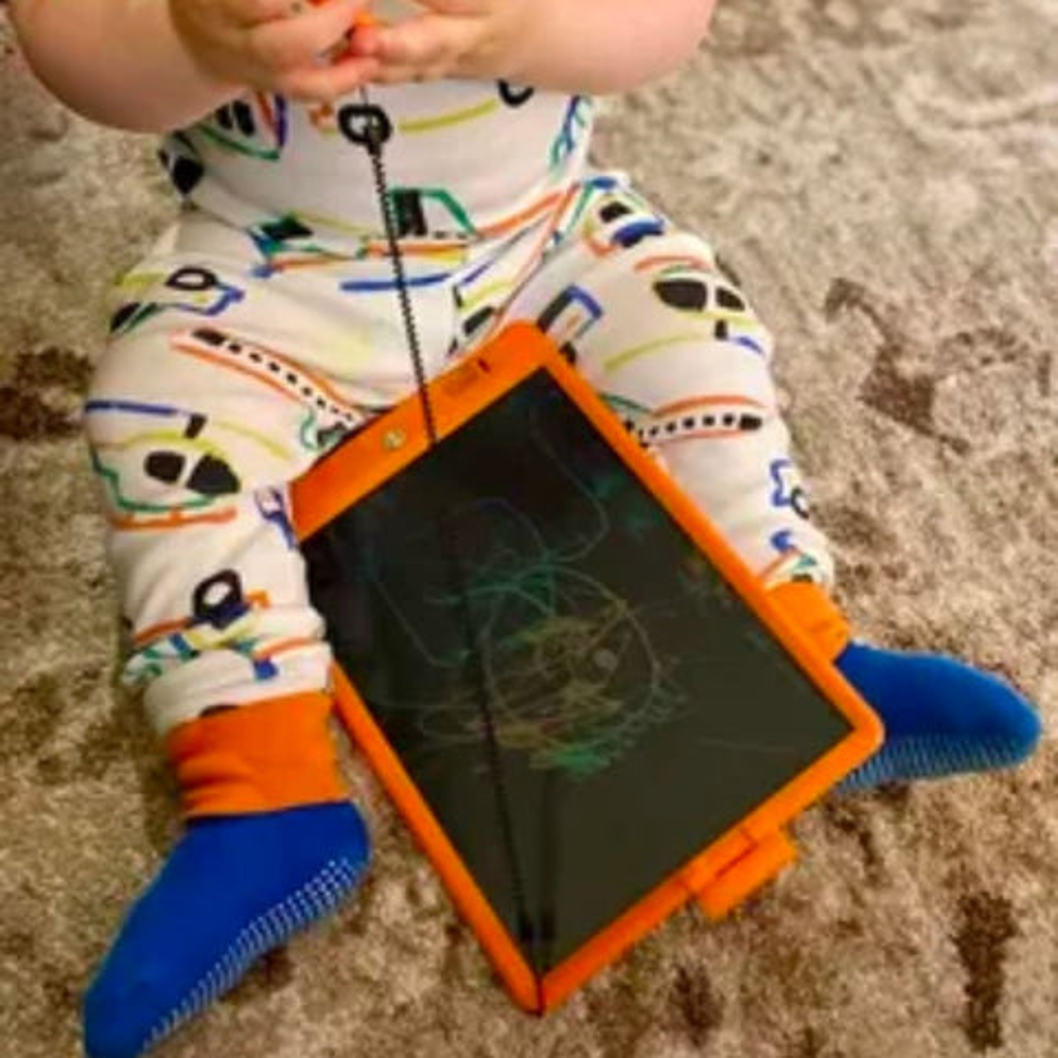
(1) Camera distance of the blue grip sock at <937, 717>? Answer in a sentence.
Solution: The camera is separated from the blue grip sock at <937, 717> by 41 inches.
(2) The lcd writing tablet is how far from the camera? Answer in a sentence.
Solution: The camera's distance to the lcd writing tablet comes out to 41 inches.
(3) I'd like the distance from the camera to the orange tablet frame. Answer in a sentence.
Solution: The image puts the orange tablet frame at a depth of 39 inches.
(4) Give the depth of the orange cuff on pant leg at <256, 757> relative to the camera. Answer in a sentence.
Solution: In this image, the depth of the orange cuff on pant leg at <256, 757> is roughly 40 inches.
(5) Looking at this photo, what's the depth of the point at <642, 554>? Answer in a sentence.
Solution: In camera coordinates, the point at <642, 554> has a depth of 42 inches.
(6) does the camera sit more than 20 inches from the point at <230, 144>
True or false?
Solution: true
